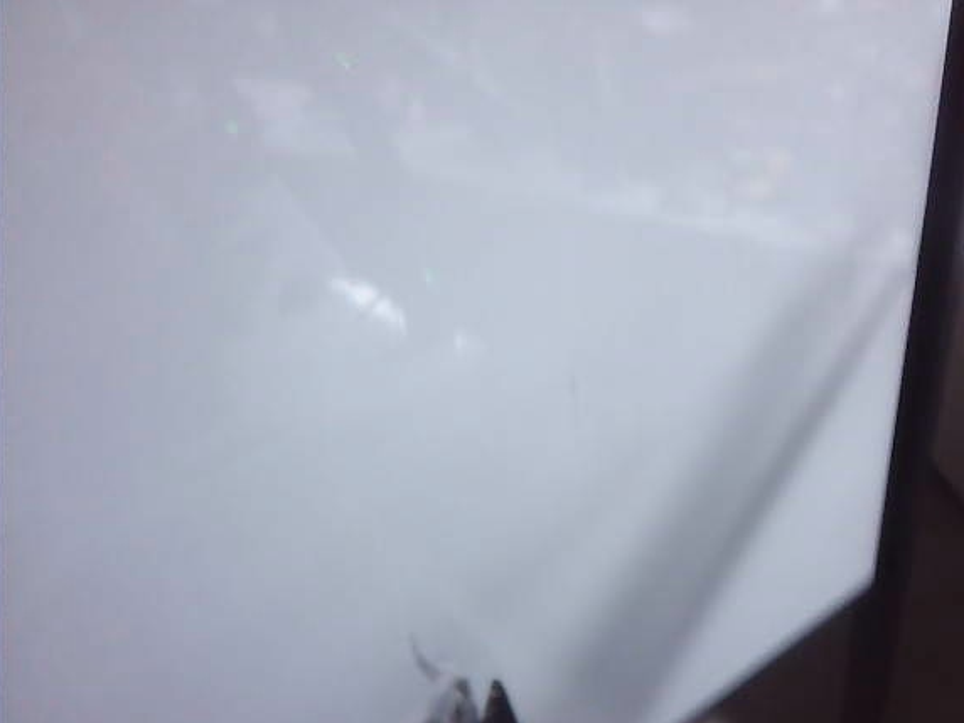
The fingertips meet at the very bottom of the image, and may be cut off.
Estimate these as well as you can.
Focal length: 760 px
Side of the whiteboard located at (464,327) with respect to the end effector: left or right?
left
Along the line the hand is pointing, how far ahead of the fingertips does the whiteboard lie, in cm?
25.3 cm
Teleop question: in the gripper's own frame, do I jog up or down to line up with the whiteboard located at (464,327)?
down
